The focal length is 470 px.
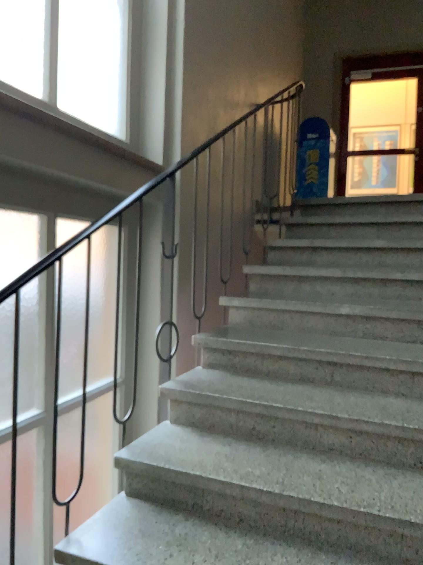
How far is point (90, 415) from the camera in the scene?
217 cm

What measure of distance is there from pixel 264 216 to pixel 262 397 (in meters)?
1.63

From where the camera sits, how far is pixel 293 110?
4059 millimetres

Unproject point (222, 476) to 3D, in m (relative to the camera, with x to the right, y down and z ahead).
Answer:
(0.04, 0.65, 1.54)

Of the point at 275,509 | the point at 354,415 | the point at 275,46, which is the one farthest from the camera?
the point at 275,46

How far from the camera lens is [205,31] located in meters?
3.00

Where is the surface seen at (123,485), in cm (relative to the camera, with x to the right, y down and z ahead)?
(-31, 75, 171)

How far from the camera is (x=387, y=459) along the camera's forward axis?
161 cm

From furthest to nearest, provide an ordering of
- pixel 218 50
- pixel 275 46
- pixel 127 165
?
pixel 275 46, pixel 218 50, pixel 127 165

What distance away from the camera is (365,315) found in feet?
7.44

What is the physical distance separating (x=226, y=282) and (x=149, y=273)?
52 cm

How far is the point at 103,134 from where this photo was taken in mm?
2043

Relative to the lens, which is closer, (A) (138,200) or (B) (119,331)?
(B) (119,331)

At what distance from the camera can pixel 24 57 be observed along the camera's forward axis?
6.01ft

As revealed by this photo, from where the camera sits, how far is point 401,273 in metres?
2.49

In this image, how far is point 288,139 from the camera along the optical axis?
4.02 m

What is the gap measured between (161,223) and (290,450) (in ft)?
4.63

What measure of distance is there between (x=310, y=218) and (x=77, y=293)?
1869 millimetres

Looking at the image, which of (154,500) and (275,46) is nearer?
(154,500)

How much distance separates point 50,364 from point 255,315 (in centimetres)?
106

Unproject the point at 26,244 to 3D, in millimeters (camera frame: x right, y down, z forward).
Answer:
(-742, -126, 1912)

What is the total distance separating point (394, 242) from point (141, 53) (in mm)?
1830
